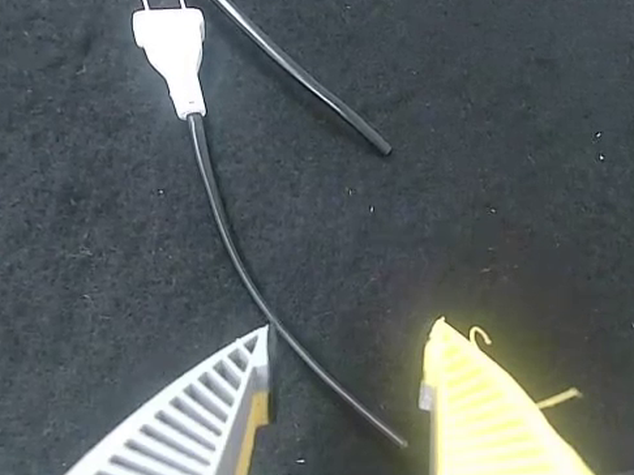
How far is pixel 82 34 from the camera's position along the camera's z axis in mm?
210

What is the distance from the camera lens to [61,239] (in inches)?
7.09

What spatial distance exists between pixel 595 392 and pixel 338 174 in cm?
11.0

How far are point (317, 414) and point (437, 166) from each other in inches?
3.83

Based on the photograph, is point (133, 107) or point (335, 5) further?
point (335, 5)

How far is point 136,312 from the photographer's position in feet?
0.572

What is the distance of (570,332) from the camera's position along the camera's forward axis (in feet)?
0.636

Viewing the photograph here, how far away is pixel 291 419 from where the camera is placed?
16.9 centimetres

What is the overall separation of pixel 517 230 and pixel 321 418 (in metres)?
0.095

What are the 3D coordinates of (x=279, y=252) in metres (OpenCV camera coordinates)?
(-0.012, 0.005, 0.189)

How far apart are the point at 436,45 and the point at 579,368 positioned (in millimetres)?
132

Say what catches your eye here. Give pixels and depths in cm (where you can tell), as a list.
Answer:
- black cord (244, 275)
- loose plug (167, 45): 20.5 cm

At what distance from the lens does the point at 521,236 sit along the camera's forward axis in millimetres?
206

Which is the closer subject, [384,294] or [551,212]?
[384,294]

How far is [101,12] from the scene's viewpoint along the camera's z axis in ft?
0.705

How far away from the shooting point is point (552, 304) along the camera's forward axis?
0.646 ft

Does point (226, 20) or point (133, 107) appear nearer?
point (133, 107)

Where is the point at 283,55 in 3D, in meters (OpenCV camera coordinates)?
(-0.012, -0.064, 0.212)
